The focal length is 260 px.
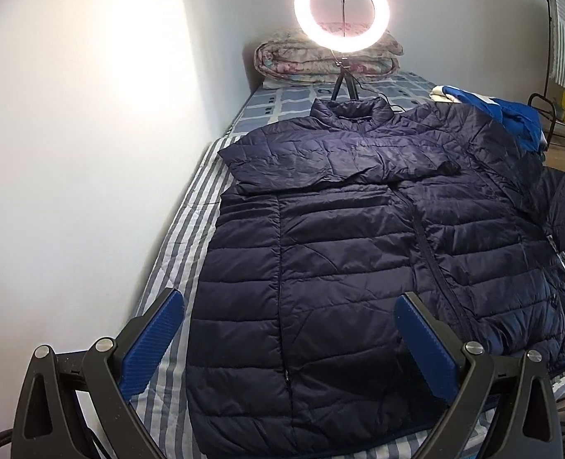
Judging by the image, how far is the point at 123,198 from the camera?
0.342 m

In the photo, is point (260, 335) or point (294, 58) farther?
point (294, 58)

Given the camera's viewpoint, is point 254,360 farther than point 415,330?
Yes

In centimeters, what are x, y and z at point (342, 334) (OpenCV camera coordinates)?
(6.1, 10.8, 24.0)

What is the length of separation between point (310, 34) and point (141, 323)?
0.689 meters

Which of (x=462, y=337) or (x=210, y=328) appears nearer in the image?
(x=462, y=337)

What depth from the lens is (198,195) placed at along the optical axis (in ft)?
1.592

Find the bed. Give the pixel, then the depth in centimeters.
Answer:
[185,223], 42.7 centimeters

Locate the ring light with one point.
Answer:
(341, 11)

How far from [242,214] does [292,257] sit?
117 millimetres

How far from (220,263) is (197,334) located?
0.352 ft

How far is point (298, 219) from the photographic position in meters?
0.379

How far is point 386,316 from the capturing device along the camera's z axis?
24.0cm

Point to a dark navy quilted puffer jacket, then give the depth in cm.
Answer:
(367,248), 33.1 cm

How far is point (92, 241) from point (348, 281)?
340mm

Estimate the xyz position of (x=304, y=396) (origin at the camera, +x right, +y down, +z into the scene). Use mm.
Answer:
(20, 163, 208)

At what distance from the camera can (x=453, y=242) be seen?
0.979 feet

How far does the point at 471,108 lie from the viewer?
0.437 metres

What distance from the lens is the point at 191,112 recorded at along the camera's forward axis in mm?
567

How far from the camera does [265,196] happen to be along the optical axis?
1.412 ft
